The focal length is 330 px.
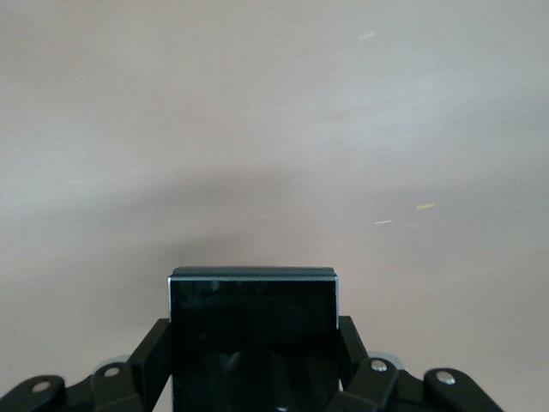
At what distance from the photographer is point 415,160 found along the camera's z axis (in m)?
0.332

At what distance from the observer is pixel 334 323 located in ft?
0.454

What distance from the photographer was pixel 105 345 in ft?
1.196

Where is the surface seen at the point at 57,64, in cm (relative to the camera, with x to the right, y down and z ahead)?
(-21.4, -13.9, 32.1)

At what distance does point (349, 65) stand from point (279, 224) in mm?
170

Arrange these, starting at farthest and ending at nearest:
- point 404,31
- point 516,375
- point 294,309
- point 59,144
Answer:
point 516,375, point 59,144, point 404,31, point 294,309

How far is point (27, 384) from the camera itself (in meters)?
0.099

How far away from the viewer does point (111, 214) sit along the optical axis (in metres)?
0.343

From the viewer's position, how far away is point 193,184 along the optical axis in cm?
33.8

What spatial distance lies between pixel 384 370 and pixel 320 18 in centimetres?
30.9

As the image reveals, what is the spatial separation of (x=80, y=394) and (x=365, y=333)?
12.36 inches

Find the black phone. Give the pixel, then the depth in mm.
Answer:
(254, 330), 139 mm

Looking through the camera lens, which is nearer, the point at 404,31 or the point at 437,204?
the point at 404,31

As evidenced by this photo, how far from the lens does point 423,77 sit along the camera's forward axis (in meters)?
0.319

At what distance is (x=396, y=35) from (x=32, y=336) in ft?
1.617

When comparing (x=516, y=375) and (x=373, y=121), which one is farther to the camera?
(x=516, y=375)

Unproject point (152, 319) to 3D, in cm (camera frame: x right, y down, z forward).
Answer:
(-13.6, 12.3, 36.1)

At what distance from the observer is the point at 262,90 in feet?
1.058
